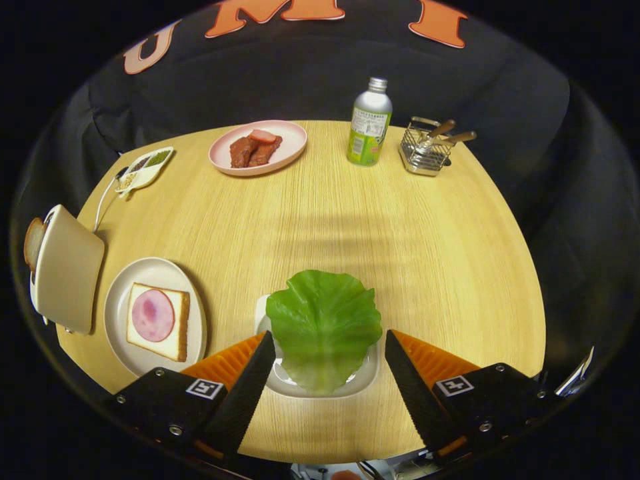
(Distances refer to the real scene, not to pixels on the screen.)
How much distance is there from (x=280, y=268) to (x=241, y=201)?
0.518 ft

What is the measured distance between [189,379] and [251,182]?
37.5cm

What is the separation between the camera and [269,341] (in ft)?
0.44

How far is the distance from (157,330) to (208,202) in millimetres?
257

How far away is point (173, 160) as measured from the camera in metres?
0.44

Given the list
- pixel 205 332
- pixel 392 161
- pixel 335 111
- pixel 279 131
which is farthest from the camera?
pixel 335 111

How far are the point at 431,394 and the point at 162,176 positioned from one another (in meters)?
0.60

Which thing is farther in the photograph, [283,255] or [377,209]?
[377,209]

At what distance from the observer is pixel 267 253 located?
0.972 feet

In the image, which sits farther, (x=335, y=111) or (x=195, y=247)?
(x=335, y=111)

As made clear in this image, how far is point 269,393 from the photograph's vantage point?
0.622ft

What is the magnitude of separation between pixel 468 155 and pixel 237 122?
73.4cm

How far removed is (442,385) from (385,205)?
0.33m

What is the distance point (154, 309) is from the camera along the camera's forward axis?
0.22 meters

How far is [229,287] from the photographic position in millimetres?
268

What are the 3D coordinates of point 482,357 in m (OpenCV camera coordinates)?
(0.225, 0.186, 0.197)

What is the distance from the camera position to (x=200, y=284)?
26.8cm

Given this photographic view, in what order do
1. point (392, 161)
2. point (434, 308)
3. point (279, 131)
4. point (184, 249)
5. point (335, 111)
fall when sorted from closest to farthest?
point (434, 308)
point (184, 249)
point (392, 161)
point (279, 131)
point (335, 111)

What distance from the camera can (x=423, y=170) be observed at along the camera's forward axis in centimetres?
38.3

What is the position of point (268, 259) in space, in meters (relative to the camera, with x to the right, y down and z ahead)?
(-0.071, 0.030, 0.292)

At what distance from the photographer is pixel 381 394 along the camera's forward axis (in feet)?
0.62

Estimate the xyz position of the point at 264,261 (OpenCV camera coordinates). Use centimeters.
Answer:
(-7.6, 3.2, 29.0)

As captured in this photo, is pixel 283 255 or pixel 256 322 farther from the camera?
pixel 283 255
